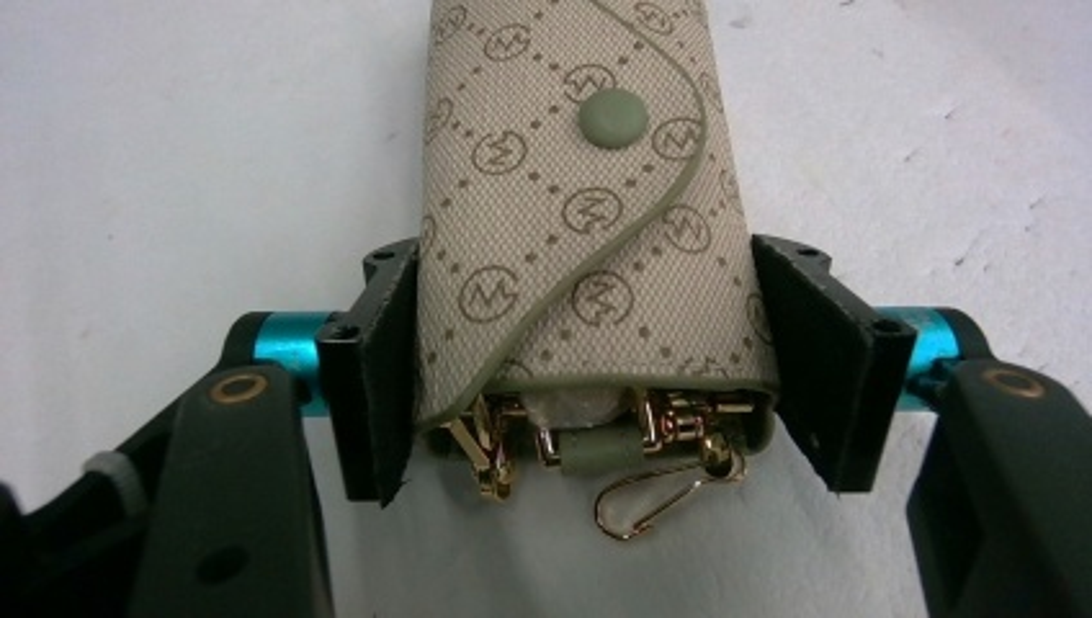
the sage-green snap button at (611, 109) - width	1 cm.
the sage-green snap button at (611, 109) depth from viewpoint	9 cm.
